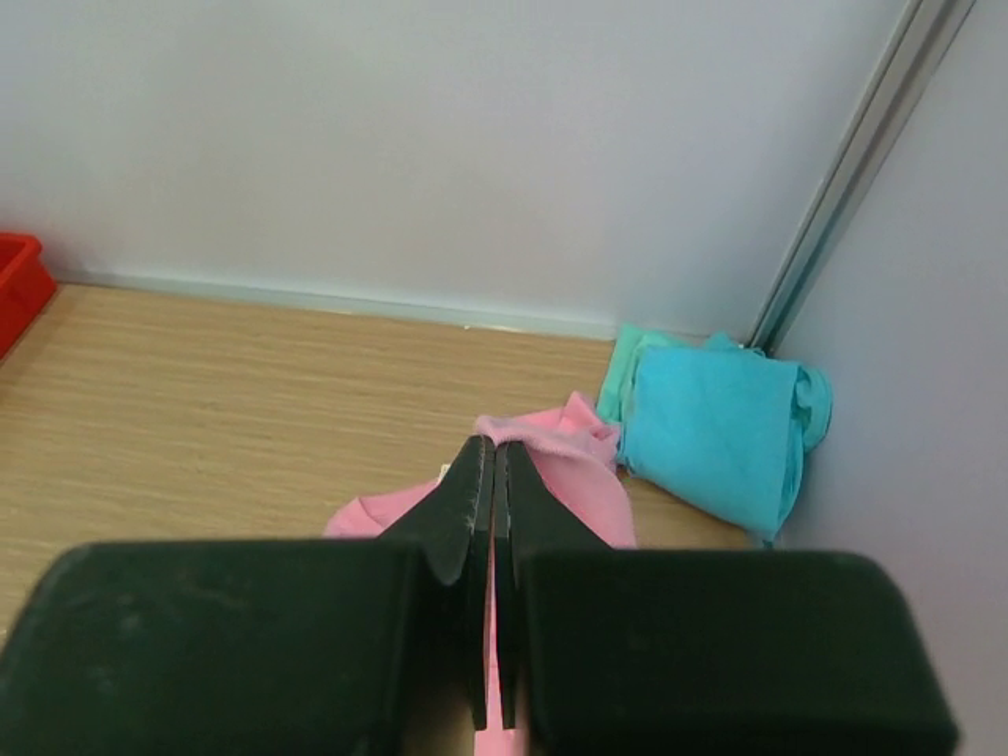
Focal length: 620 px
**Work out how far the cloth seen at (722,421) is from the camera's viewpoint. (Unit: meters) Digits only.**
0.619

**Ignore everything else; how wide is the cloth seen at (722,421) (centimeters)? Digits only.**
17.9

